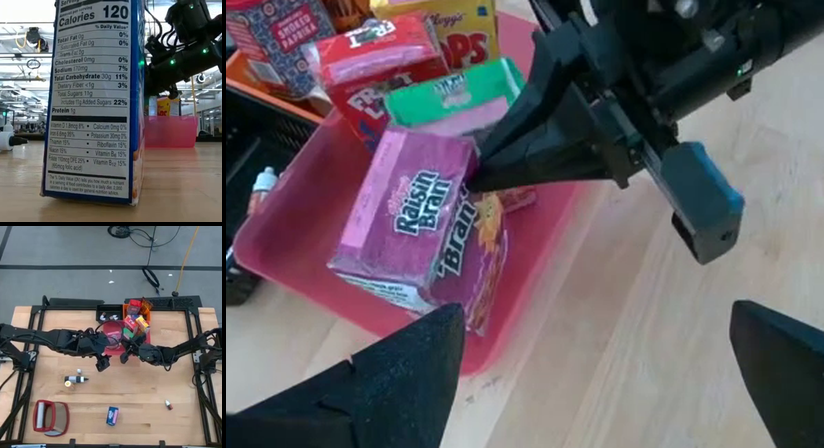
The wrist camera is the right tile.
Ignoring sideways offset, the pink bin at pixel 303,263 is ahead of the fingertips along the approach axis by 21.4 cm.
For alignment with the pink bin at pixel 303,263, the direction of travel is left.
